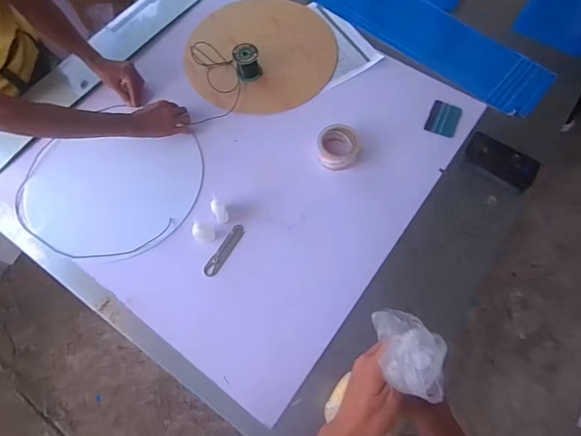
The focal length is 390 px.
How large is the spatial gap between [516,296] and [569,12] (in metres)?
1.110

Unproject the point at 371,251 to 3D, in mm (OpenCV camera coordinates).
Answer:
(176, 74, 850)

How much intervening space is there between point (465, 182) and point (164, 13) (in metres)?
0.976

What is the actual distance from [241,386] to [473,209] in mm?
623

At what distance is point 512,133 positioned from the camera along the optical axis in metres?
0.962

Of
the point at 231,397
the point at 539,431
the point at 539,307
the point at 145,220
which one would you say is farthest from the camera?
the point at 539,307

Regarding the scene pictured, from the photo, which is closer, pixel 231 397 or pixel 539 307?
pixel 231 397

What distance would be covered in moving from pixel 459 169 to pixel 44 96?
1106mm

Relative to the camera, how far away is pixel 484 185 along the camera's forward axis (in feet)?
2.926

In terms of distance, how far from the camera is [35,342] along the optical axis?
1.581 meters

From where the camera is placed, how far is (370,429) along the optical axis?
411 mm

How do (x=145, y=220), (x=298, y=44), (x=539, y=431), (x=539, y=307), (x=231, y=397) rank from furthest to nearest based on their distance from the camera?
1. (x=539, y=307)
2. (x=539, y=431)
3. (x=298, y=44)
4. (x=145, y=220)
5. (x=231, y=397)

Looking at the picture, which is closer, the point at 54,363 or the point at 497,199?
the point at 497,199

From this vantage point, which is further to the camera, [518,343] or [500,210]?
[518,343]

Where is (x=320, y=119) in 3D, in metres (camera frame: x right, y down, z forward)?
(0.072, -0.237, 0.941)

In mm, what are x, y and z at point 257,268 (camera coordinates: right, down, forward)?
(-73, 112, 870)

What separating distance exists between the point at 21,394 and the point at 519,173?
184.1cm

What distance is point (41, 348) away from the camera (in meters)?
1.568

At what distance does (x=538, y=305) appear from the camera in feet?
4.905

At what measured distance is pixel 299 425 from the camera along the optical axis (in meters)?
0.732

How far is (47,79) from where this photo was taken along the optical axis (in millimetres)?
1114

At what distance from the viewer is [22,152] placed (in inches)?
38.55

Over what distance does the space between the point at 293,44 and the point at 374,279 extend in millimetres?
692
